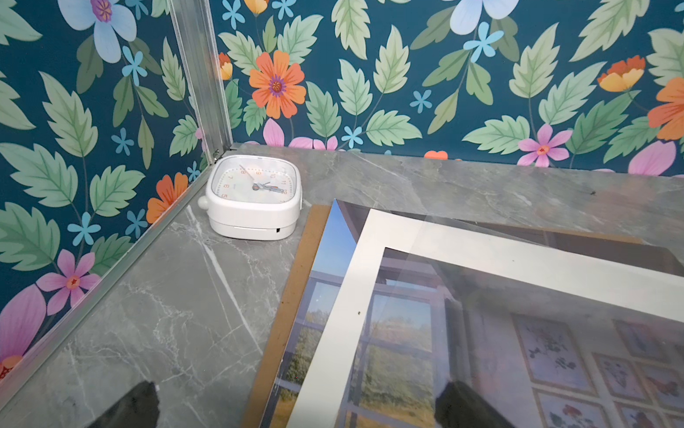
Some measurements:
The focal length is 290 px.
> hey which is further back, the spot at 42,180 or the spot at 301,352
The spot at 42,180.
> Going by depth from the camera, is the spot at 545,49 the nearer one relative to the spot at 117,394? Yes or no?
No.
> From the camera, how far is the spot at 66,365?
~17.7 cm.
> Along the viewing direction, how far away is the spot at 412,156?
~44.5 cm.
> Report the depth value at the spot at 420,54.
~42.3 cm.
